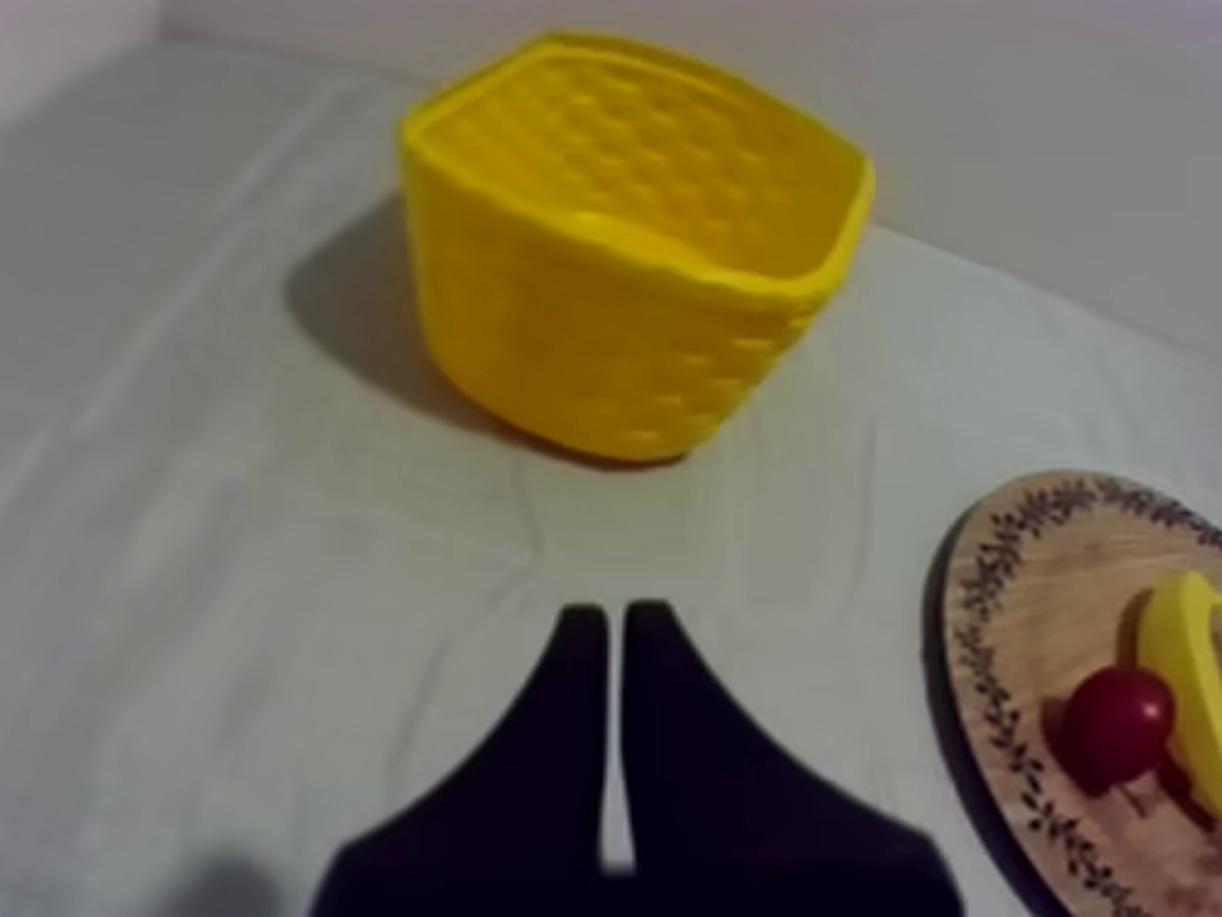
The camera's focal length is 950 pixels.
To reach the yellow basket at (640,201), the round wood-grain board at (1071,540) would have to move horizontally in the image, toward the left.
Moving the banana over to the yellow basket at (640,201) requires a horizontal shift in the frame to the left.
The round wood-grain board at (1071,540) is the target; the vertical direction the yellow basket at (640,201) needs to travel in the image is down.
